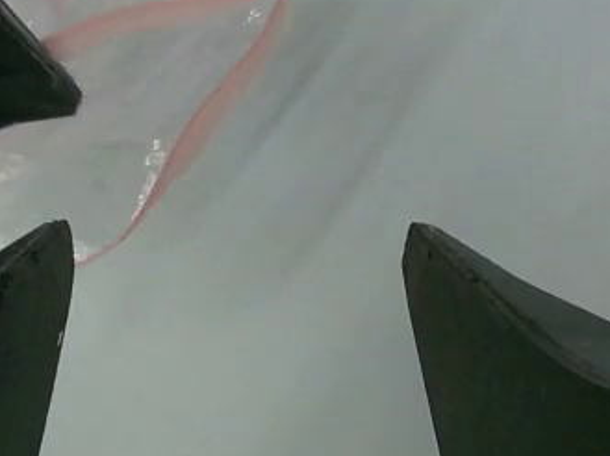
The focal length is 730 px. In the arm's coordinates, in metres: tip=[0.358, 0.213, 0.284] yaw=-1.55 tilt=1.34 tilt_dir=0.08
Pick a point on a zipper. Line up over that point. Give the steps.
Zipper: pixel (225, 88)
Going straight down, the gripper lands at: (373, 383)
Gap right in the image: about -0.081 m
Gap up in the image: about 0.192 m
Image right, in the arm's axes = (cos(yaw), sin(yaw)) = (cos(-1.55), sin(-1.55)) = (0.021, -1.000)
Image up, in the arm's axes = (-sin(yaw), cos(yaw)) = (1.000, 0.021)
Move = gap right * image right + gap up * image up = -0.081 * (0.021, -1.000) + 0.192 * (1.000, 0.021) = (0.190, 0.085) m
Goal = tip + move = (0.358, 0.213) + (0.190, 0.085) = (0.548, 0.298) m
Length of the move = sqrt(0.190^2 + 0.085^2) = 0.208 m
Lined up before moving (within 0.02 m)? 0.208 >= 0.02, so no
